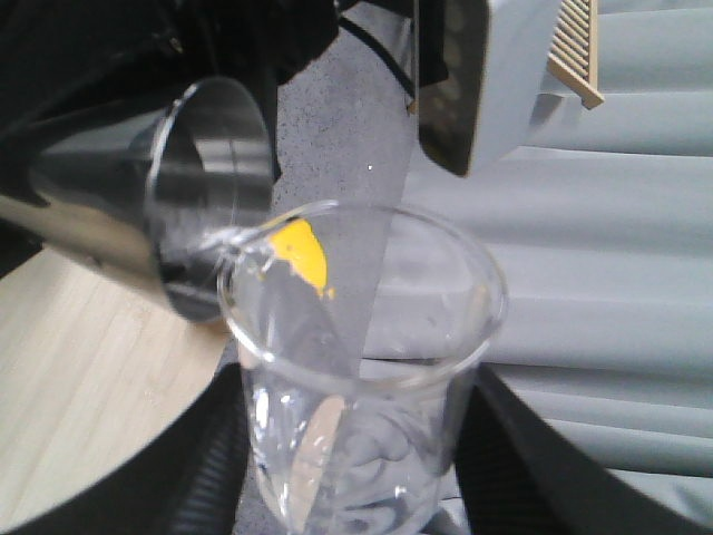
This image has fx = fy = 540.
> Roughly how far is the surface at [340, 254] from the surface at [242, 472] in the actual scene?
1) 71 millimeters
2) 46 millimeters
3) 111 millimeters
2
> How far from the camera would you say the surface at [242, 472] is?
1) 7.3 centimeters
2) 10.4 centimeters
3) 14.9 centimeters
2
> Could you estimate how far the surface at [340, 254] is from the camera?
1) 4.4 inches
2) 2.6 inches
1
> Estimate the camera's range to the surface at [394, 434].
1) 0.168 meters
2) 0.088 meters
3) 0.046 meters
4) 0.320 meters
2
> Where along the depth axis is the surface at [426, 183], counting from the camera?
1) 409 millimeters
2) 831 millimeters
2
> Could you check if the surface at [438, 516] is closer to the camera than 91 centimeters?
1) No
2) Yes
2
